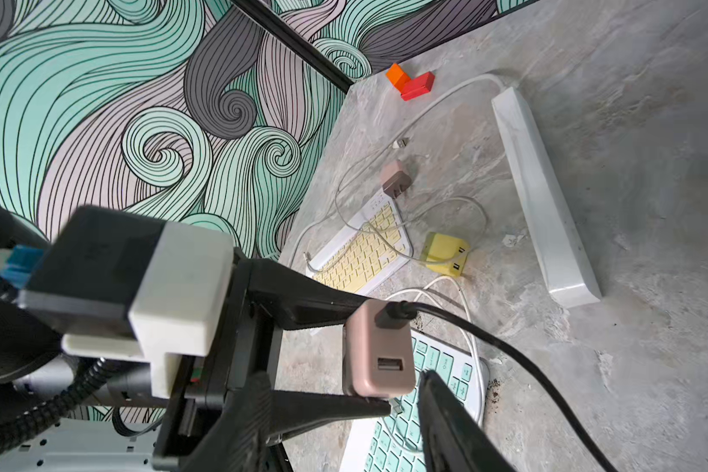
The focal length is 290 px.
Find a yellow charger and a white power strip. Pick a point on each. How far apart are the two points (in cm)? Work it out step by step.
Yellow charger: at (444, 253), depth: about 32.7 cm
White power strip: at (543, 200), depth: about 25.0 cm
Difference across the image: about 7.6 cm
Depth difference = 32.7 - 25.0 = 7.7 cm
Total distance = sqrt(difference across the image^2 + depth difference^2) = sqrt(7.6^2 + 7.7^2) = 10.8 cm
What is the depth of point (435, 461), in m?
0.080
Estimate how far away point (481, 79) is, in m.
0.400
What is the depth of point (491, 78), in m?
0.385
